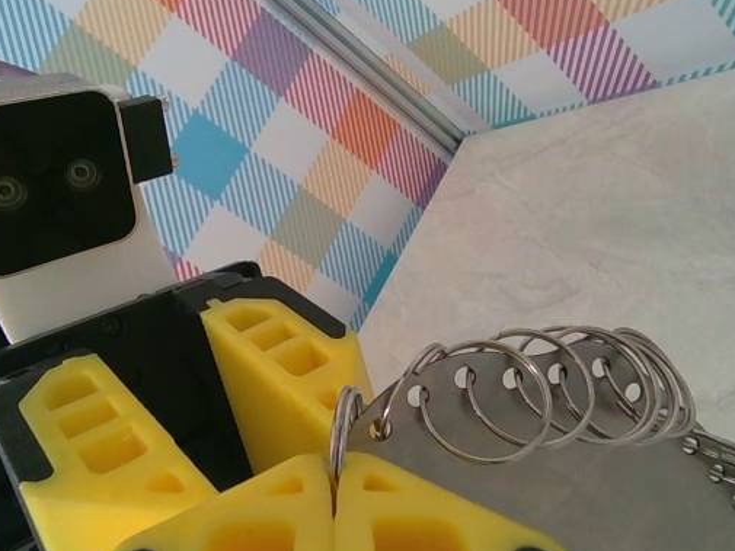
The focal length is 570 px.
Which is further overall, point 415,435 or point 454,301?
point 454,301

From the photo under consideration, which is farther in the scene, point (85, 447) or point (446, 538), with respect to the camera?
point (85, 447)

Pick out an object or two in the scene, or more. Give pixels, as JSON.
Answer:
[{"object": "fringed plate", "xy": [563, 503]}]

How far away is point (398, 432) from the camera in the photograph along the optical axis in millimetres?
132

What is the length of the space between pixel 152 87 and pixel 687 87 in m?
0.599

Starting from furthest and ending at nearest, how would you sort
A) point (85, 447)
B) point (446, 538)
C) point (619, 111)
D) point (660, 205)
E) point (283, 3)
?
1. point (283, 3)
2. point (619, 111)
3. point (660, 205)
4. point (85, 447)
5. point (446, 538)

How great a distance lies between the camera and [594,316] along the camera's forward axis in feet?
1.648

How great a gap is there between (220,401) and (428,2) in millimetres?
638

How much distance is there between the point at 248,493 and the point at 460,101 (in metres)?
0.814

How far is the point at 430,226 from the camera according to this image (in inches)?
31.52

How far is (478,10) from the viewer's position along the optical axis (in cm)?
65.2

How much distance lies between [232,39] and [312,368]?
0.725 m

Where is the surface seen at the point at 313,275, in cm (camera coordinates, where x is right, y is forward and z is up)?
(-7.9, 82.6, 0.0)

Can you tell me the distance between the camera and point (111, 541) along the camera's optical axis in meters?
0.091

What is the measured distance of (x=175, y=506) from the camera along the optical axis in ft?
0.301

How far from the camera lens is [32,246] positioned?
140mm

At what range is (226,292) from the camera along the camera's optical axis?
157 millimetres

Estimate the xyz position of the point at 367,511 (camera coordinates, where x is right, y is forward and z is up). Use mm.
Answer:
(0, 73, -30)
